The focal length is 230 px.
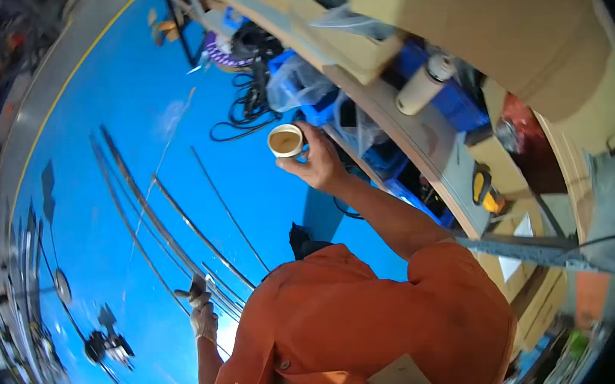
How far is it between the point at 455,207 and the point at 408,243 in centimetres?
35.0

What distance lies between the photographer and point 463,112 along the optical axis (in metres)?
0.552

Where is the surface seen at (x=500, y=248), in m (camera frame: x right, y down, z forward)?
(0.576, 0.182, 0.493)

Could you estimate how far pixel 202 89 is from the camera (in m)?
1.269

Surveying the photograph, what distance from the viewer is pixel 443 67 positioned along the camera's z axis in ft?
1.161

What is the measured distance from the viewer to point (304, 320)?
0.234 meters

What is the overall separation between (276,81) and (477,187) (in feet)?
2.686

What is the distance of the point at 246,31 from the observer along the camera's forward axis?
0.943 m

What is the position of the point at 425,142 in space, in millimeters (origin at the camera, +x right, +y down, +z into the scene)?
(339, -135, 586)

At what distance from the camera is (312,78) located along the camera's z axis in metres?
0.819

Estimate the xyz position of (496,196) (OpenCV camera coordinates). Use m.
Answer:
(0.578, 0.027, 0.526)

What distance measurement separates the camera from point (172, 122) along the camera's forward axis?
1278mm

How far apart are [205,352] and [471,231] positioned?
814 mm

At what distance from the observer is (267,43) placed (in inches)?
38.22

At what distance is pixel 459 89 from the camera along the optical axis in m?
0.457

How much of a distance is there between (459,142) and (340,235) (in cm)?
85.0
